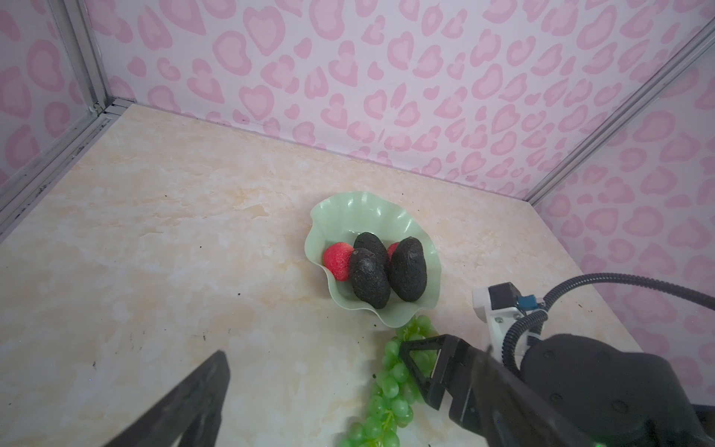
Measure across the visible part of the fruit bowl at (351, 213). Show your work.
Physical span ≈ 21.7 cm
Opposite edges: (335, 194), (411, 317)
Span in pixels = √((411 - 335)² + (317 - 194)²) = 145 px
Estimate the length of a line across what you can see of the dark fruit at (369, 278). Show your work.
Physical span ≈ 4.7 cm
Opposite edges: (352, 284), (385, 273)
Span in pixels = √((385 - 352)² + (284 - 273)²) = 35 px
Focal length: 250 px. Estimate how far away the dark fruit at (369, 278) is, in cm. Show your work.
Distance = focal length × physical span / span in pixels = 250 × 4.7 / 35 = 33.6 cm
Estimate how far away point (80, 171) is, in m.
0.369
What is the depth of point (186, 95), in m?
0.531
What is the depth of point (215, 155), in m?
0.485
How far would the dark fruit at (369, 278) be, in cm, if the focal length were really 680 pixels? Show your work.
Distance = focal length × physical span / span in pixels = 680 × 4.7 / 35 = 91.3 cm
